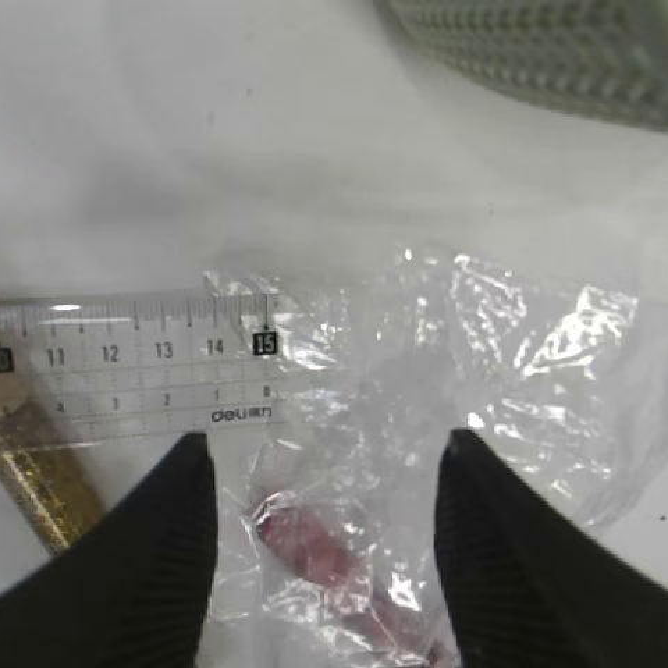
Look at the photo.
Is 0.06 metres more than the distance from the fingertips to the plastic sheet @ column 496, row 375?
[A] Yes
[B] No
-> B
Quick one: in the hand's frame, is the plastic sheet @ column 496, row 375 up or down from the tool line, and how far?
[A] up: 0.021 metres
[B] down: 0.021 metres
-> B
